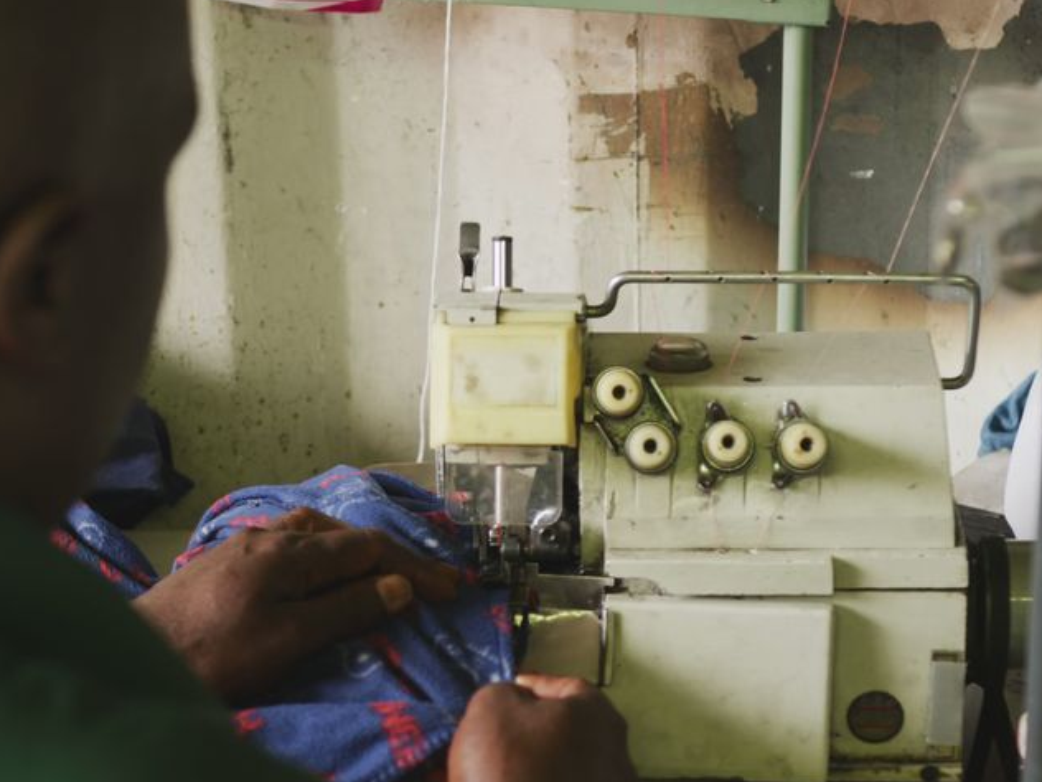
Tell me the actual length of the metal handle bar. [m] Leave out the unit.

0.19

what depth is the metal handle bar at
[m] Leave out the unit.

1.33

